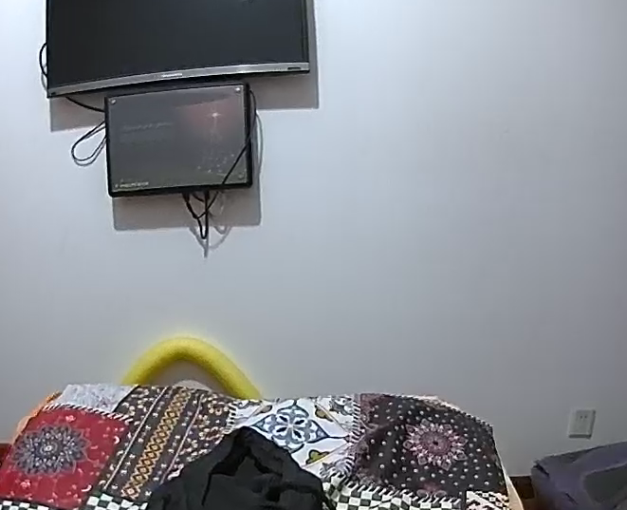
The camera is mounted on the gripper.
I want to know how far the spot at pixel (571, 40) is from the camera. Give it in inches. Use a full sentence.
From where the picture was taken, the spot at pixel (571, 40) is about 62.0 inches away.
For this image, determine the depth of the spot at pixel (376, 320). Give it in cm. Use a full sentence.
The depth of the spot at pixel (376, 320) is 163.6 centimetres.
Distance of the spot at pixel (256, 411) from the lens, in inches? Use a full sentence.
The spot at pixel (256, 411) has a depth from the camera of 34.8 inches.
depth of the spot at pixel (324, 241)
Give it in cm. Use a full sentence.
From where the picture was taken, the spot at pixel (324, 241) is about 161.0 centimetres away.
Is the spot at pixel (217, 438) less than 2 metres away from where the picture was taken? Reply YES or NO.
YES
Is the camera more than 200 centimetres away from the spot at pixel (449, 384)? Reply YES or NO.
NO
